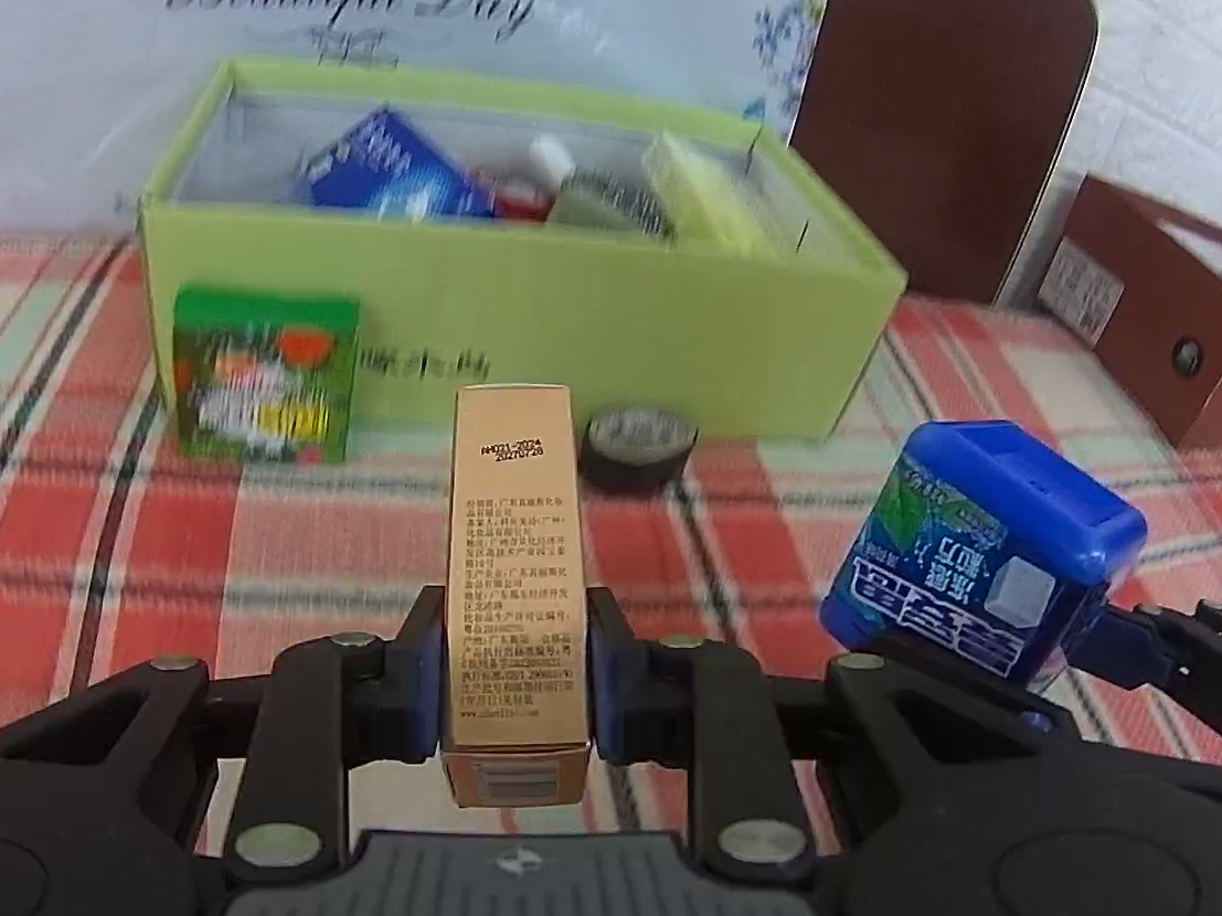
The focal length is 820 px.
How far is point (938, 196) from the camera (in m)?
0.457
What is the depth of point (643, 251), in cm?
26.7
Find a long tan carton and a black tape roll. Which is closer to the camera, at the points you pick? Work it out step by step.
Long tan carton: at (513, 543), depth ≈ 13.4 cm
Black tape roll: at (640, 444), depth ≈ 29.7 cm
Comparison: 13.4 < 29.7
Closer to the camera: long tan carton
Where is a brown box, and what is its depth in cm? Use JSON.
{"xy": [1214, 322], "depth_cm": 36.8}
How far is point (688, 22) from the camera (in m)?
0.373
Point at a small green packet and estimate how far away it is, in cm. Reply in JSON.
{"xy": [265, 372], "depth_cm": 25.6}
